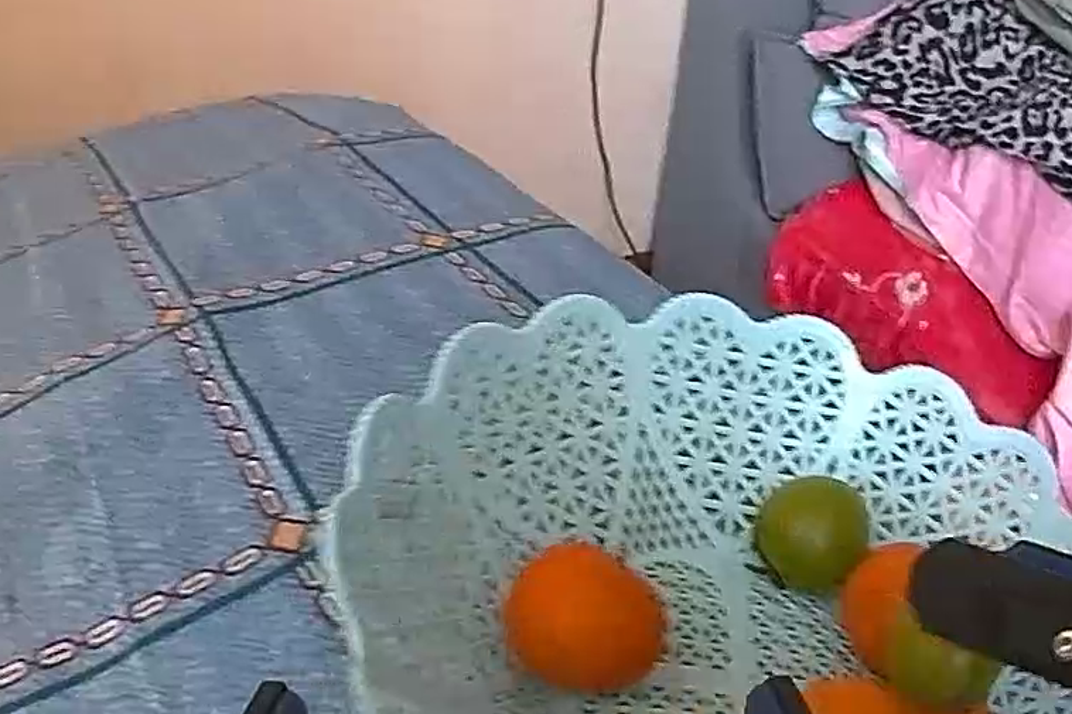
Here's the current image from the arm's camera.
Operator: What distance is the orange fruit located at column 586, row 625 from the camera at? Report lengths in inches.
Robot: Estimated at 7.5 in.
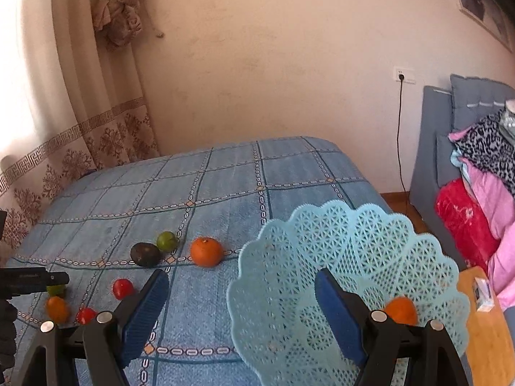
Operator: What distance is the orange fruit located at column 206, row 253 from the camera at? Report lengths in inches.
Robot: Estimated at 10.0 in.
